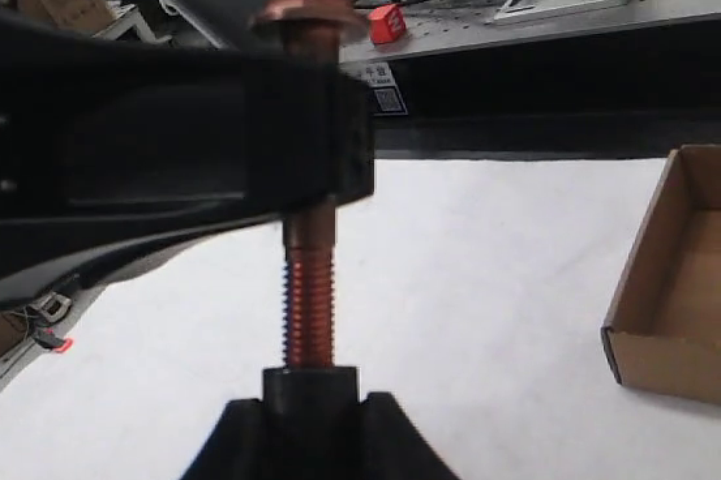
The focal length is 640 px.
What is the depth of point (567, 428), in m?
0.361
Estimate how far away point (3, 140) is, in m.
0.126
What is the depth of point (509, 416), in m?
0.383
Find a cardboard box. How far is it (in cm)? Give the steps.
Position in the image: (656, 315)
Edge pixels: (661, 178), (661, 393)
Size in pixels = 393 - 178 = 215 px
True size: about 12.9 cm
Distance from the camera = focal length * true size / size in pixels = 640 * 12.9 / 215 = 38.4 cm
